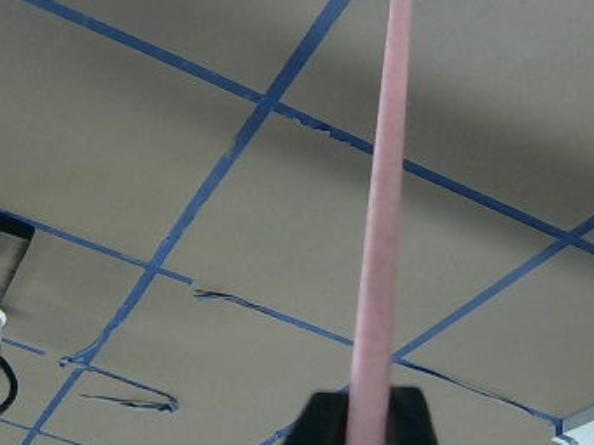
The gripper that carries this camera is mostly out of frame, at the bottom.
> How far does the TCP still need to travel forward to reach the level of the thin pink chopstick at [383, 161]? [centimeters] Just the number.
3.0
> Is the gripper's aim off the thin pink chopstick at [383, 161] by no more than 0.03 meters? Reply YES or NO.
NO
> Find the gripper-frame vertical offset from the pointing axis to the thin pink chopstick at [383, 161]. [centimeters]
5.2 up
